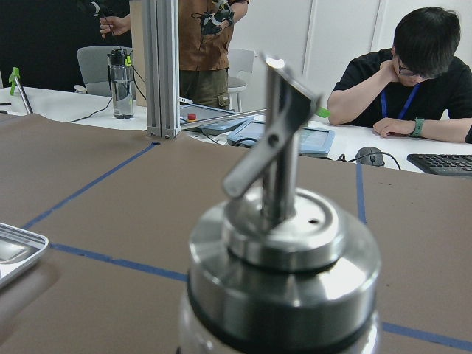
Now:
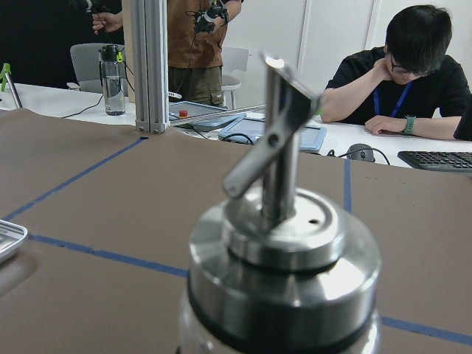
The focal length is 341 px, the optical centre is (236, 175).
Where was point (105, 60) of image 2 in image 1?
[113, 65]
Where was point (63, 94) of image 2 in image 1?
[72, 98]
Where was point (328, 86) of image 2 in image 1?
[335, 88]
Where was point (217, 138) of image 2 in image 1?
[225, 141]
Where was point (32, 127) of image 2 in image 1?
[44, 133]
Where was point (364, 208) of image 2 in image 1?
[378, 214]
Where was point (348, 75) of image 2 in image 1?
[355, 77]
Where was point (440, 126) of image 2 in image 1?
[449, 128]
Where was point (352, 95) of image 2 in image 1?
[359, 97]
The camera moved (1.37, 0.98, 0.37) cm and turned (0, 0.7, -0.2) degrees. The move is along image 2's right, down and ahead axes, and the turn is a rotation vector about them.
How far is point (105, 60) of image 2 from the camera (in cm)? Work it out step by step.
Same point in image 1: (113, 65)
Lens distortion: small
With the camera's turn undone = (113, 65) rotated by (0, -0.7, 0.2) degrees = (109, 64)
Parallax in x = 109 − 105 = 4 px, too small to triangulate
Depth by eye ≈ 114.6 cm
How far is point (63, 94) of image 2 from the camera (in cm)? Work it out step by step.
Same point in image 1: (72, 98)
Lens distortion: small
With the camera's turn undone = (72, 98) rotated by (0, -0.7, 0.2) degrees = (67, 97)
Parallax in x = 67 − 63 = 4 px, too small to triangulate
Depth by eye ≈ 146.7 cm
